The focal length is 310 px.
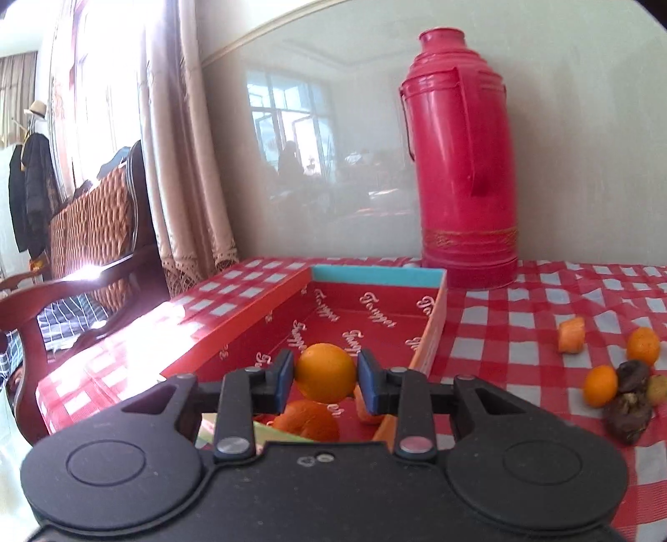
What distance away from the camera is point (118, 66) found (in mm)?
954

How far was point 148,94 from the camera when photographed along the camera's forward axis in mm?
557

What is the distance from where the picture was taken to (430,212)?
39.6 centimetres

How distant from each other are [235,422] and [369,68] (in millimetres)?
595

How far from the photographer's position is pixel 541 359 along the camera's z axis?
0.737 ft

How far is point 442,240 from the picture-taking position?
1.274 ft

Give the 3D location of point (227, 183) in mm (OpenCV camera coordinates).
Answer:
(-245, -251, 725)

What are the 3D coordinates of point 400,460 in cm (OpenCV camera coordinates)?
(1.5, 3.4, 5.2)

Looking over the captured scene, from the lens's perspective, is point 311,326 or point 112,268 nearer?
point 311,326

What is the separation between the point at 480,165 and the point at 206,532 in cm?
38.7

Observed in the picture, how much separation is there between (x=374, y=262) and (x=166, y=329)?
1.175ft

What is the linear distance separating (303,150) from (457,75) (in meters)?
0.376

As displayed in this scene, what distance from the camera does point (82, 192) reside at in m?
1.072

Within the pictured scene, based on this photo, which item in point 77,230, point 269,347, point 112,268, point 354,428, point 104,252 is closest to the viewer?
point 354,428

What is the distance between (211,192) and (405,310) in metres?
0.539

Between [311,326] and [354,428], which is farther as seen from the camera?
[311,326]

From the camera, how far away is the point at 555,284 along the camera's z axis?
1.103 ft

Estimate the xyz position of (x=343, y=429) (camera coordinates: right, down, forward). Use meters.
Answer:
(0.013, 0.104, 0.205)

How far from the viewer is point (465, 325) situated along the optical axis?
1.005ft

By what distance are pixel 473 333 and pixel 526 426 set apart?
0.258m

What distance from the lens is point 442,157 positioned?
0.343 meters

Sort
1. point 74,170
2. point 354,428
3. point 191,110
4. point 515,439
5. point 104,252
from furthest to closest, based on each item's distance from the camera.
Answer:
point 74,170
point 104,252
point 191,110
point 354,428
point 515,439

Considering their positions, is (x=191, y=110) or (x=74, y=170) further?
(x=74, y=170)
